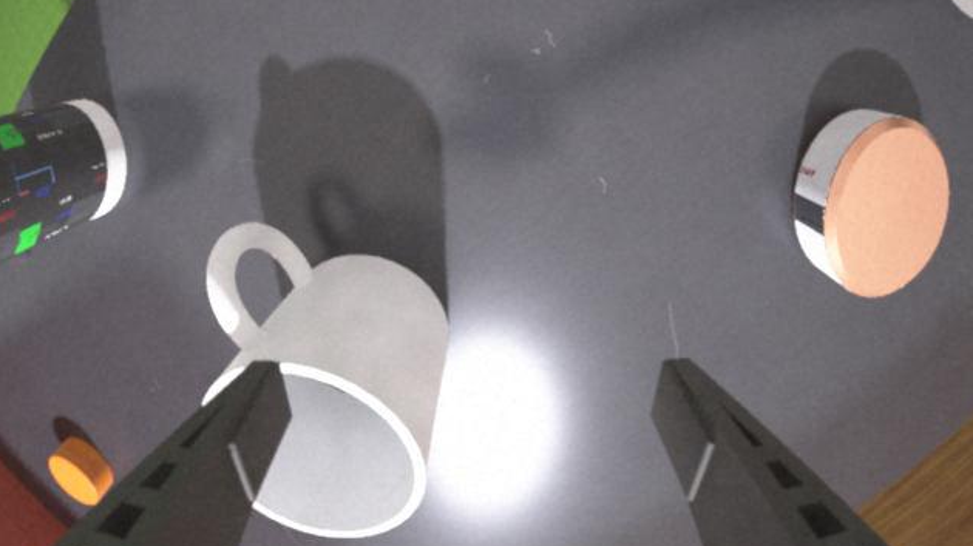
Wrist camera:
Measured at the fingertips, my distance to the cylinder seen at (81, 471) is 370 millimetres.
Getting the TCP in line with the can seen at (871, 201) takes 171 millimetres to the right and 17 millimetres up.
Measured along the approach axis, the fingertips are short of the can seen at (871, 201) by 94 millimetres.
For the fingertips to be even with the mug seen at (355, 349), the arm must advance 65 millimetres.
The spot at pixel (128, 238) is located 236 millimetres from the end effector's fingertips.
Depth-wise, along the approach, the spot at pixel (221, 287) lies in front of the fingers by 65 millimetres.
